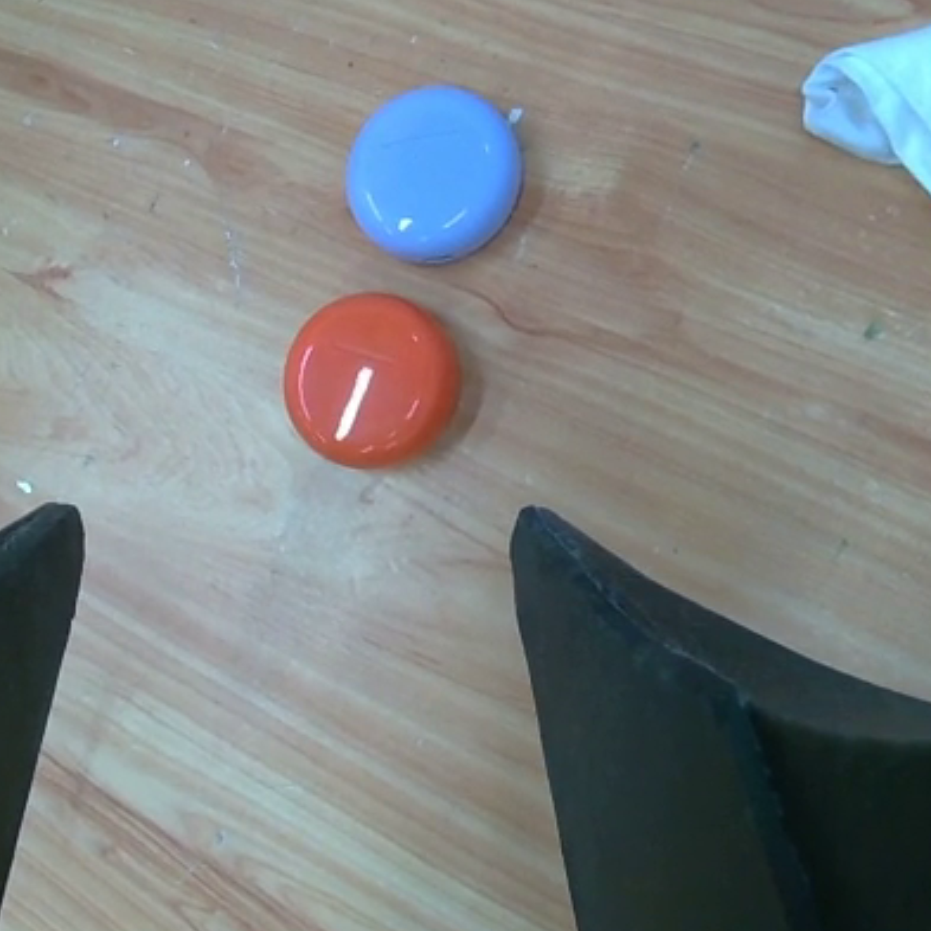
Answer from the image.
The z-distance from the camera to the lid near column 370, row 375 is 9.8 inches.
The span of the lid near column 370, row 375 from edge to edge is 1.9 inches.
